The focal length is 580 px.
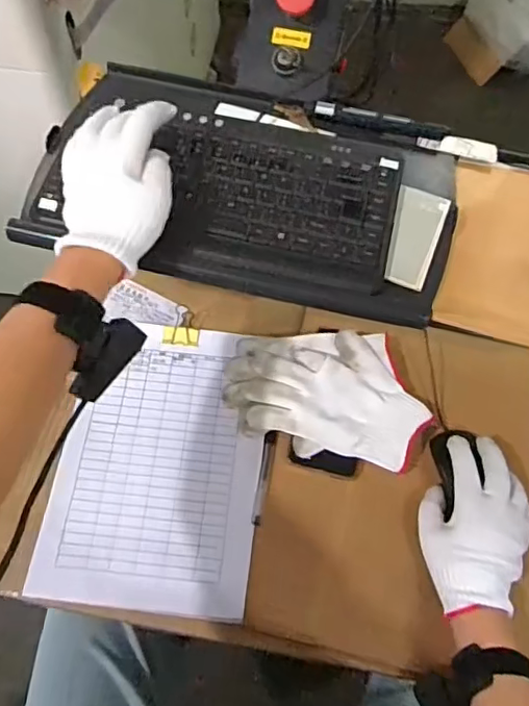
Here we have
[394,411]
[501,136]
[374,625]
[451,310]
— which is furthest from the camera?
[501,136]

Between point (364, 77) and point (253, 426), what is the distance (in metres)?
0.42

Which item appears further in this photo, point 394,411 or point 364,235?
point 394,411

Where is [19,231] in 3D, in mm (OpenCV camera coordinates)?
(-215, -107, 511)

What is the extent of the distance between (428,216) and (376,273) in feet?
0.29

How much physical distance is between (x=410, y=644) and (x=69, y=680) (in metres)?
0.36

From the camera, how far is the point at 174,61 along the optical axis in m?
1.37

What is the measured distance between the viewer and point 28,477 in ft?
2.14

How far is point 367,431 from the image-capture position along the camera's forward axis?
60.3 cm

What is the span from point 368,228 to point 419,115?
1602mm

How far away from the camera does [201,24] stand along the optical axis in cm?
133.2

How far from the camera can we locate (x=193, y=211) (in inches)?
19.68

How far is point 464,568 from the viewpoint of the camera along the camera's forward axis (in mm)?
524

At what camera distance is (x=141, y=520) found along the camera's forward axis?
599 mm

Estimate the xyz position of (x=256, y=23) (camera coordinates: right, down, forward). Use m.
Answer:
(-0.008, -0.357, 0.610)

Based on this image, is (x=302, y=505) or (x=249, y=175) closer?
(x=249, y=175)

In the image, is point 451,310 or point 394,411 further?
point 394,411

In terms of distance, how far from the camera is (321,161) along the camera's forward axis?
53.1 cm

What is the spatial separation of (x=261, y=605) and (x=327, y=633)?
66 millimetres

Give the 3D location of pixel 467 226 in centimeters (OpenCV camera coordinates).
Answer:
(19.0, -11.9, 53.2)

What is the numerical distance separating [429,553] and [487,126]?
1.60 meters

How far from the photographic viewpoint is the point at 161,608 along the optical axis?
22.34 inches

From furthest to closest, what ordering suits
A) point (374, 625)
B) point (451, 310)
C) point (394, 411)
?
point (394, 411), point (374, 625), point (451, 310)
